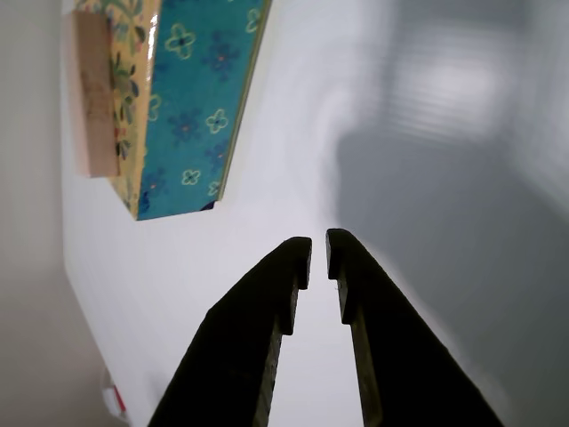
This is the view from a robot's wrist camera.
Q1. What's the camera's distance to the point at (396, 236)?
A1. 17.2 centimeters

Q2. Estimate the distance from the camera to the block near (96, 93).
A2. 19.2 centimeters

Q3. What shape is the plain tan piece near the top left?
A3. A rectangular block.

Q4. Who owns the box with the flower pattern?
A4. Can't tell from the photo.

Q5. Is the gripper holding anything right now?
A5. No, there is nothing between its fingers.

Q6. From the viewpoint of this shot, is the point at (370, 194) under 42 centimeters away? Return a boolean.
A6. True

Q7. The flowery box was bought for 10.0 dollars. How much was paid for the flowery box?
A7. 10.0 dollars.

